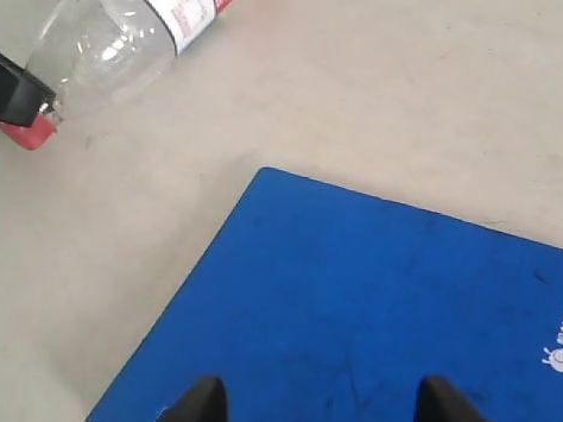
Question: Is the binder too far for the gripper's fingertips, given they can travel 100 mm at most? True or false?
Answer: True

Question: In which horizontal direction must the red cap at [35, 136] be translated to be centred in the frame?
Answer: right

Question: is the red cap at [35, 136] down or up from the binder in the photo? one word answer
Answer: up

